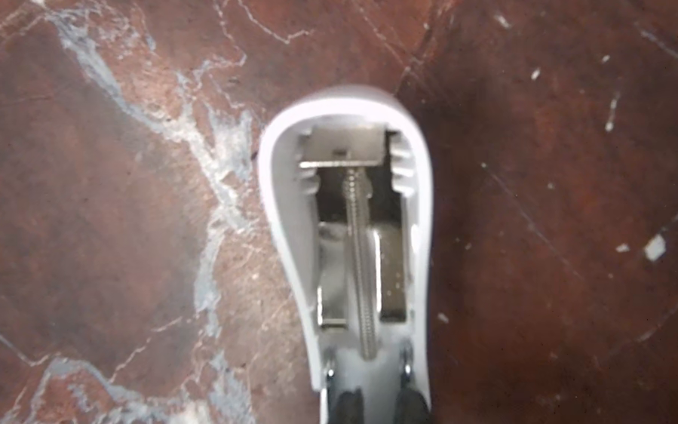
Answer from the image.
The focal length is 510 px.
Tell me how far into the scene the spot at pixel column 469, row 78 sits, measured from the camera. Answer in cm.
It's about 11.2 centimetres away.
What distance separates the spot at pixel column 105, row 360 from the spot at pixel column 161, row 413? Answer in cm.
The distance is about 1.9 centimetres.
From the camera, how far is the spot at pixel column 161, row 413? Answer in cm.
Around 13.5 centimetres.
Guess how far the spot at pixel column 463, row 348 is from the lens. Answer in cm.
Roughly 12.1 centimetres from the viewpoint.
